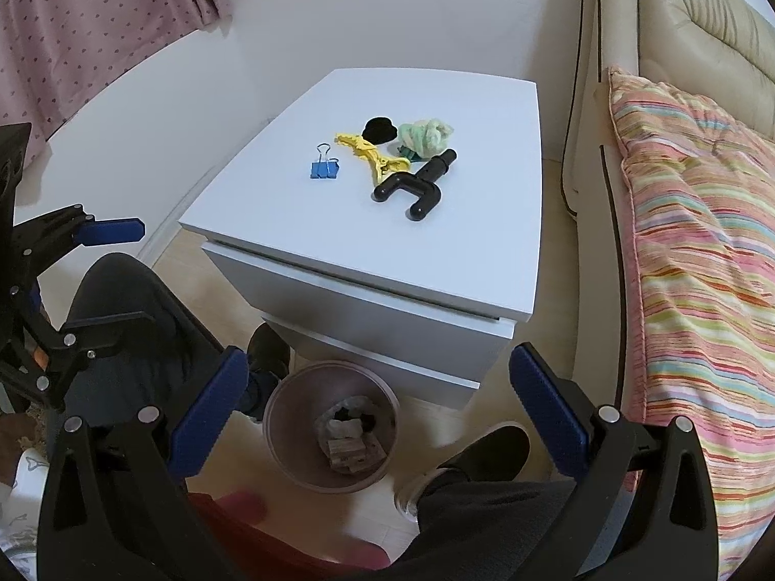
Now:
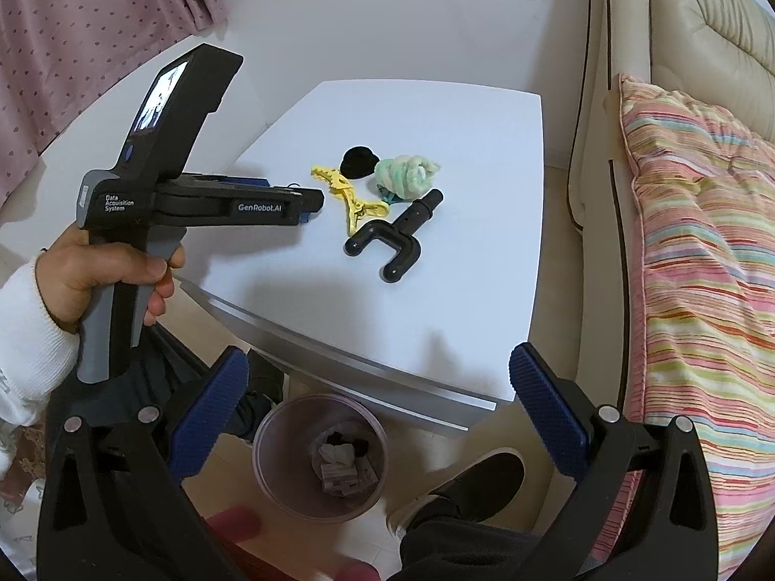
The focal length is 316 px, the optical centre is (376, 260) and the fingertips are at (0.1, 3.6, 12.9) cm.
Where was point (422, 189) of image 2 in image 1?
[439, 148]
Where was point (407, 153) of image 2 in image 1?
[424, 119]
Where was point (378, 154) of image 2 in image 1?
[395, 125]
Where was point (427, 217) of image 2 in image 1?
[444, 170]
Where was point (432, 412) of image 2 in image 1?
[447, 367]
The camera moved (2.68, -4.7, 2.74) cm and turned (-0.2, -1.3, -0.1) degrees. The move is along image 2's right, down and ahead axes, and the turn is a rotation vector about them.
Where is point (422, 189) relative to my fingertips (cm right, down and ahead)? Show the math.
Match in image 1: (439, 148)
Lens distortion: too large to triangulate
Depth ≈ 23.7 cm
Right of the camera ≈ 3.6 cm
Down from the camera ≈ -5.5 cm
From the fingertips = (right, down, depth) - fingertips = (3.6, -5.5, 23.7) - (0.1, 3.6, 12.9) = (3.5, -9.1, 10.8) cm
Between the fingers? no
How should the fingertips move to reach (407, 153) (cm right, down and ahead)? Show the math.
Match in image 1: (424, 119)
Lens distortion: too large to triangulate
Depth ≈ 30.0 cm
Right of the camera ≈ 3.1 cm
Down from the camera ≈ -10.6 cm
From the fingertips = (right, down, depth) - fingertips = (3.1, -10.6, 30.0) - (0.1, 3.6, 12.9) = (3.0, -14.2, 17.1) cm
Between the fingers? no
